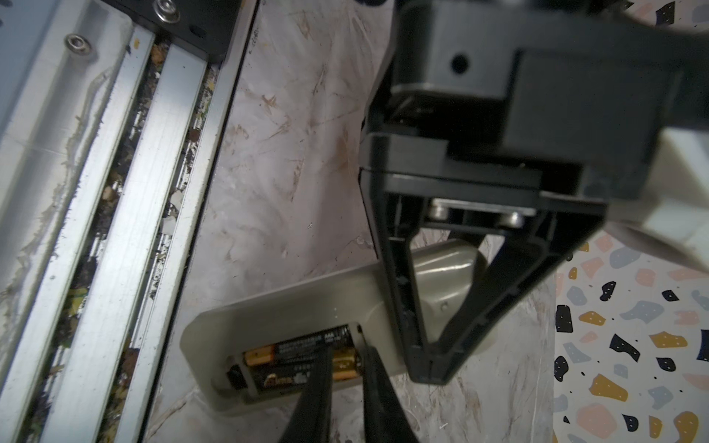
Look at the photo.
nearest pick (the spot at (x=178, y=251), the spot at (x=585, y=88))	the spot at (x=585, y=88)
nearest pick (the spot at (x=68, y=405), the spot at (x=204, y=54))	the spot at (x=68, y=405)
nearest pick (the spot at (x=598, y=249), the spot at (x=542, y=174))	the spot at (x=542, y=174)
